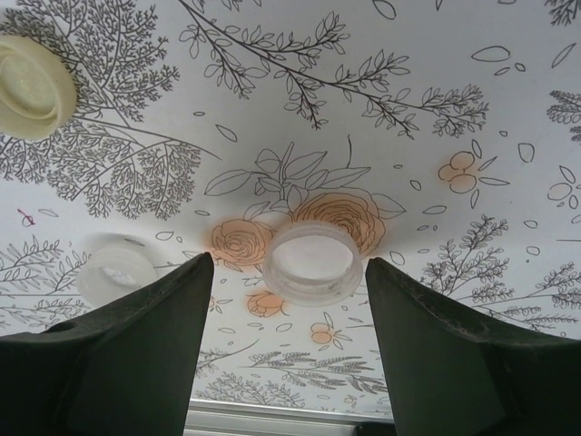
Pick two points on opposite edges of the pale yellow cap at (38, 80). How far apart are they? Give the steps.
Physical size ≈ 3.0 cm
Opposite edges: (38, 44), (38, 140)
Apparent size = 140 - 44 = 96 px
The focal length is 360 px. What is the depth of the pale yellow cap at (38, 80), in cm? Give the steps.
Depth = focal length × physical size / apparent size = 360 × 3.0 / 96 = 11.2 cm
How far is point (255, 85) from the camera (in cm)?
11.6
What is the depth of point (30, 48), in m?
0.106
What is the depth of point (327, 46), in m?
0.109
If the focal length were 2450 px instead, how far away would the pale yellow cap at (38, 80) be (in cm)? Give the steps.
Depth = focal length × physical size / apparent size = 2450 × 3.0 / 96 = 76.6 cm
